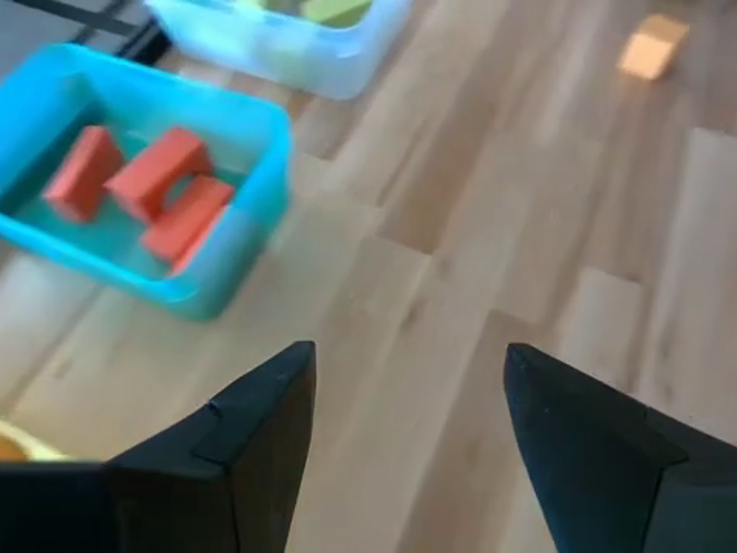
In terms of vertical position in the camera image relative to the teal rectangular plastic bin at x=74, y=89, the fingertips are further down.
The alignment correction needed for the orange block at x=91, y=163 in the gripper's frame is 19.6 centimetres to the left and 1.7 centimetres up.
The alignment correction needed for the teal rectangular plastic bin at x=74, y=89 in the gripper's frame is 21.8 centimetres to the left and 6.3 centimetres up.
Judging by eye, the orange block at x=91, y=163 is 32.3 centimetres from the camera.
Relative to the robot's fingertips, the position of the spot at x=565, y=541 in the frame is lower.
